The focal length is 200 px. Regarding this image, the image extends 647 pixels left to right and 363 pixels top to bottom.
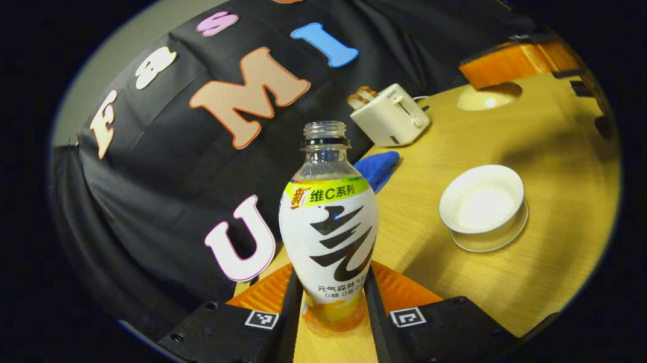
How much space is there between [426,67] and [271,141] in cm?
82.7

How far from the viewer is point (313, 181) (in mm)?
96

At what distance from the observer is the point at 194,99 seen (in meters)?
0.59

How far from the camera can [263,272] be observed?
522 mm

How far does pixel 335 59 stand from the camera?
651 millimetres

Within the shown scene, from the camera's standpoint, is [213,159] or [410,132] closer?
[410,132]

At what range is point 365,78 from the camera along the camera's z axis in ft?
2.26

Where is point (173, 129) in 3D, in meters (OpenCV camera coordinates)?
(-0.625, -0.243, 0.592)

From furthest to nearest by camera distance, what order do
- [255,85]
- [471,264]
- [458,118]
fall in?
[255,85] → [458,118] → [471,264]

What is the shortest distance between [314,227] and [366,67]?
851mm

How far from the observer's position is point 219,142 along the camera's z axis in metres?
0.66

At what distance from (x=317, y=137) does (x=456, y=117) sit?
1.565 feet

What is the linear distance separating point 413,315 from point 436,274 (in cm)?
11.5

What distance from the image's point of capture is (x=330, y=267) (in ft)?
0.30

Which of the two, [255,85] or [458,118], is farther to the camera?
[255,85]

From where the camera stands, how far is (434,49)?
20.89 inches

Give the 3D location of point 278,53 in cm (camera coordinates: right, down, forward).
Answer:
(-19.2, -59.1, 60.6)

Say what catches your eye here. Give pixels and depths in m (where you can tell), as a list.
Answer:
- table (550, 274)
- teacup (482, 206)
- blue cloth (378, 169): 0.412 m
- bottle (328, 232): 0.088 m
- toaster (391, 115): 0.428 m
